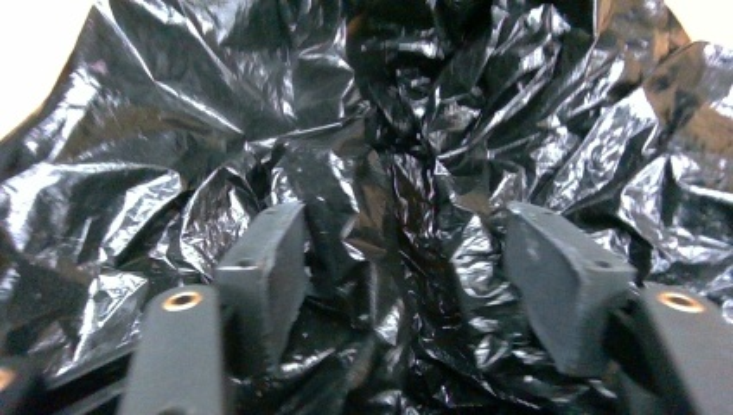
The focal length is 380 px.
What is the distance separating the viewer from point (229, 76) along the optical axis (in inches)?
6.60

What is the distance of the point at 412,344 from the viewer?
131 millimetres

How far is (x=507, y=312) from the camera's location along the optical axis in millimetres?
114

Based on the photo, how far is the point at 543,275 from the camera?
8.3 cm

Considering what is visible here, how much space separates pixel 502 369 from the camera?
0.120 m

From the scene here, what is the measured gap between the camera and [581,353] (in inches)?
2.87

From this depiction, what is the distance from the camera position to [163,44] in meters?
0.169

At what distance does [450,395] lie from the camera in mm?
126
